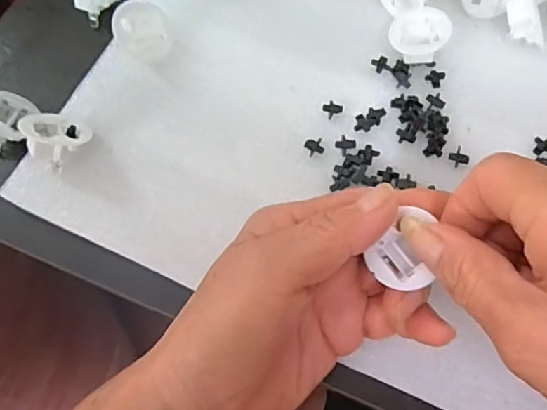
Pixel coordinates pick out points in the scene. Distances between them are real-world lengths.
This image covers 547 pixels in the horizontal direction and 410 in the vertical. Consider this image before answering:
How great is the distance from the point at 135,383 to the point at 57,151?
0.448 feet

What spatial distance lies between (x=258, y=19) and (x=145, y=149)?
0.328 feet

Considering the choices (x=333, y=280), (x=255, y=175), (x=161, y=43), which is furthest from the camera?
(x=161, y=43)

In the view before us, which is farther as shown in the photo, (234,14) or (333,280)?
(234,14)

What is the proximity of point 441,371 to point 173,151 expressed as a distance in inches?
6.85

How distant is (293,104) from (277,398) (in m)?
0.153

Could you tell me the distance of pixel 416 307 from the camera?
0.712ft

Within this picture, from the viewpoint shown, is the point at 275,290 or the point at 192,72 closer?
the point at 275,290

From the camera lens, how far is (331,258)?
0.201 m

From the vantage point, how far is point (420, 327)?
21.5cm

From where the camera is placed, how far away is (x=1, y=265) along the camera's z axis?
592 mm

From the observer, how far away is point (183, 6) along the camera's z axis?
0.325 m

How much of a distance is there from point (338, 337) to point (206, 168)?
0.113 metres

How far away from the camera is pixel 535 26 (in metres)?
0.292

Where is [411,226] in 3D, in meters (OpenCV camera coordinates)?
(0.053, 0.008, 0.205)

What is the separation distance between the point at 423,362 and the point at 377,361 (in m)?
0.021

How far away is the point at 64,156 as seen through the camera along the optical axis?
29.1cm

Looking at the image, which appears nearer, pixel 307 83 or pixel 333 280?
pixel 333 280

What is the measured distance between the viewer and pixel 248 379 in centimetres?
20.1

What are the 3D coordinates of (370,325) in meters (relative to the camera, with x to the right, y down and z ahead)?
(0.042, 0.053, 0.236)

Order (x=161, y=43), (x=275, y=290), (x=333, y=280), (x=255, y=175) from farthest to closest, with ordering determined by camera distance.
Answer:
(x=161, y=43)
(x=255, y=175)
(x=333, y=280)
(x=275, y=290)

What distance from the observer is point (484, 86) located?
0.294 meters

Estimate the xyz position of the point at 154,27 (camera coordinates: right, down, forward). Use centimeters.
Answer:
(-6.5, -9.9, 31.1)
